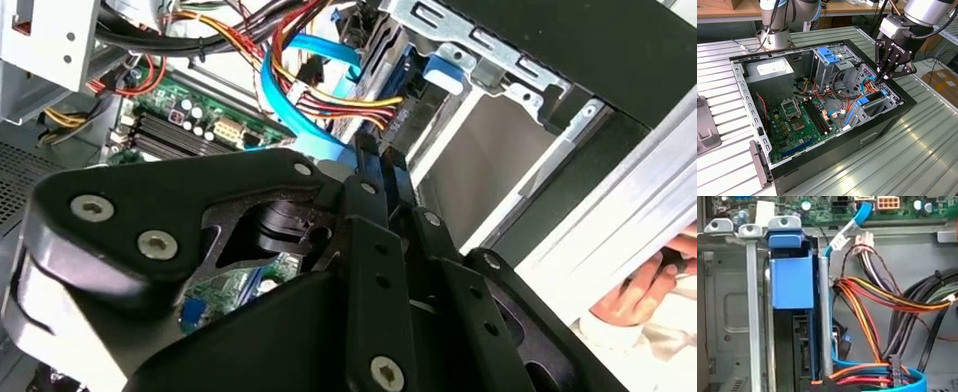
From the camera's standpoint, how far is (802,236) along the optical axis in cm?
20.7

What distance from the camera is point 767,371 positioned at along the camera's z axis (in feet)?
0.718

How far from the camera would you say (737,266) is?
36.2 cm

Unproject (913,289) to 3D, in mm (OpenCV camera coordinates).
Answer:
(70, -5, 324)

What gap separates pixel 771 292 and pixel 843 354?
16.2cm

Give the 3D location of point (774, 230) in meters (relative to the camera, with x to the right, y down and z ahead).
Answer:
(-0.028, -0.034, 0.206)

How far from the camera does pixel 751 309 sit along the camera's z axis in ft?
0.694

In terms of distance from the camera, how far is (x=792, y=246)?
0.203 metres

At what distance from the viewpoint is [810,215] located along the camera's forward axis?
0.348 metres

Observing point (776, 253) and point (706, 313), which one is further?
point (706, 313)

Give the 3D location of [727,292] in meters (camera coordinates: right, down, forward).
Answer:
(-0.094, -0.001, 0.365)

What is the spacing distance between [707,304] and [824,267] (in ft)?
0.608

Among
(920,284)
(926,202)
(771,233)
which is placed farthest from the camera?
(926,202)

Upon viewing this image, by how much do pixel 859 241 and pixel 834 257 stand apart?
0.026m

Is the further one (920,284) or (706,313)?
(706,313)

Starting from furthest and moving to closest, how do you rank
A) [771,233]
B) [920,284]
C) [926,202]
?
1. [926,202]
2. [920,284]
3. [771,233]

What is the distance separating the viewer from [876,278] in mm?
338

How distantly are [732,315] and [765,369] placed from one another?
158 millimetres

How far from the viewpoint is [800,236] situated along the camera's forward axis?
0.673 ft

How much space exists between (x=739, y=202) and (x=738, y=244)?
0.087 m

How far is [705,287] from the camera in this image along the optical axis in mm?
362

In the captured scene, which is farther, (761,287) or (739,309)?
(739,309)

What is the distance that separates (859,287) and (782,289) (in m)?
0.115
